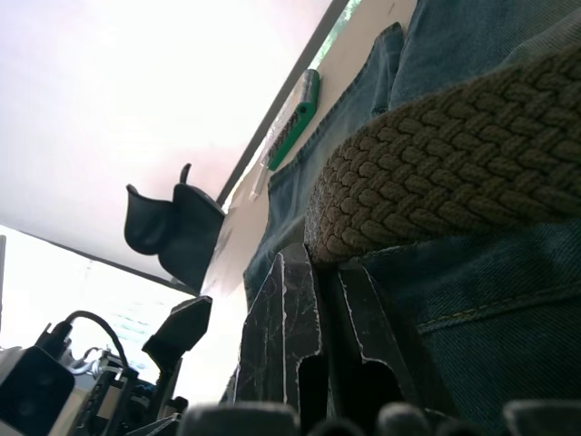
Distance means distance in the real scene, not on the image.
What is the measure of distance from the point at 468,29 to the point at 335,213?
0.218m

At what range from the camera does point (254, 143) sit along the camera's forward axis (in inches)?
39.53

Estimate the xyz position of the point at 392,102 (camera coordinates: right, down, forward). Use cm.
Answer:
(6.9, -8.0, 24.6)

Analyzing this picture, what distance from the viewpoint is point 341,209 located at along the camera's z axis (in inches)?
2.78

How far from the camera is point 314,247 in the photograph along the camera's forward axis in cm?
7.8

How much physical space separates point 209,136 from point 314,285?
1.017m

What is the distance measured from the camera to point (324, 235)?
7.4cm

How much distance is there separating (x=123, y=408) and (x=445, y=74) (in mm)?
285

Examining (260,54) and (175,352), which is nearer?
(175,352)

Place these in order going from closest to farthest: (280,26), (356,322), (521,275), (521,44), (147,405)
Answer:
(356,322) < (521,275) < (521,44) < (147,405) < (280,26)

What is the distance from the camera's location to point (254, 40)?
0.814 metres

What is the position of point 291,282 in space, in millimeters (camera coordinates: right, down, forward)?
(0, 13, 70)

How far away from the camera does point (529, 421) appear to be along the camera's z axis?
0.046 meters

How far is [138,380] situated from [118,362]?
0.079 feet

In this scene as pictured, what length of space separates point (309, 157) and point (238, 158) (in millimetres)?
625

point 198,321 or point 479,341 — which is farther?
point 198,321

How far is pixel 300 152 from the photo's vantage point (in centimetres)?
48.2

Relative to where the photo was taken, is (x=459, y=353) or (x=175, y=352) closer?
(x=459, y=353)

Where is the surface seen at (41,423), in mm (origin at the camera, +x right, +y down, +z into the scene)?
(-145, 119, 200)

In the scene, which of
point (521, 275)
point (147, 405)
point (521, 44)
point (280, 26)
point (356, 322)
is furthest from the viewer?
point (280, 26)

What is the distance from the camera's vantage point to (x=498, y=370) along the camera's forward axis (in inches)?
4.48

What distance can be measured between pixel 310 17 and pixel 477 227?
2.699ft

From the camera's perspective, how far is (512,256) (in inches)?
4.86
